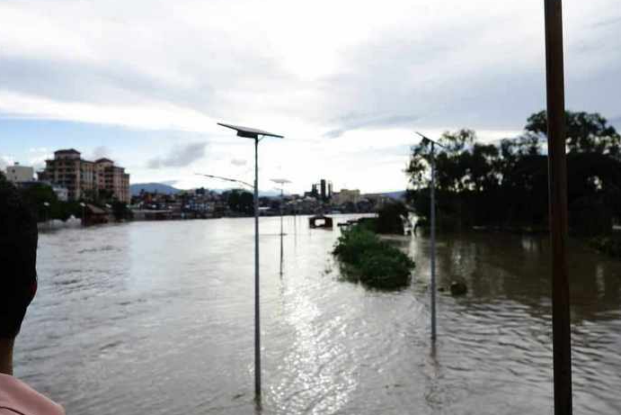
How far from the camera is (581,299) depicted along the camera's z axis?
18.6 meters

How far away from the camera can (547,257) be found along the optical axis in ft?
102

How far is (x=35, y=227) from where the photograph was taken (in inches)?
44.5

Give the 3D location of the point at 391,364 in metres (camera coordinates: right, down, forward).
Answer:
(1.63, 3.23, 11.76)

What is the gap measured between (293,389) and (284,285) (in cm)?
1303

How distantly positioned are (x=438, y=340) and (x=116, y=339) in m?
8.09

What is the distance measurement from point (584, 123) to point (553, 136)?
51.3m

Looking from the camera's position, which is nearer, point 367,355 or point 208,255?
point 367,355

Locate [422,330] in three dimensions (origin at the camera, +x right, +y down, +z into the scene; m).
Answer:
(2.81, 3.14, 14.59)

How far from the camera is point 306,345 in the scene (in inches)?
531

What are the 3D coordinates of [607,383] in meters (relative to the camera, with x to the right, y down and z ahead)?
(5.14, 3.07, 10.33)

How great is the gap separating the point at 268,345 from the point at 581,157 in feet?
124

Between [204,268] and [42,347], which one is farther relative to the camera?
[204,268]

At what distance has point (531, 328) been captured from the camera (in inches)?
585

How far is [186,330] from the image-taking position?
15.1 meters

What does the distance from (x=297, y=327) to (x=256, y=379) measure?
19.7 ft

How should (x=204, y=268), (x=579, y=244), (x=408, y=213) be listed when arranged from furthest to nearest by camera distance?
(x=408, y=213), (x=579, y=244), (x=204, y=268)

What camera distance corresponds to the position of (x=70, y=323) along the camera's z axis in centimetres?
1620

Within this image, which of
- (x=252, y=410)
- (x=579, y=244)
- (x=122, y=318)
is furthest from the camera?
(x=579, y=244)

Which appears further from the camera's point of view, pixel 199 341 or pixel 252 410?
pixel 199 341

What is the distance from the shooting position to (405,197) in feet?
206

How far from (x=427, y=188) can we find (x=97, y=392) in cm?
4947

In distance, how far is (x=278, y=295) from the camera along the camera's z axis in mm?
20761
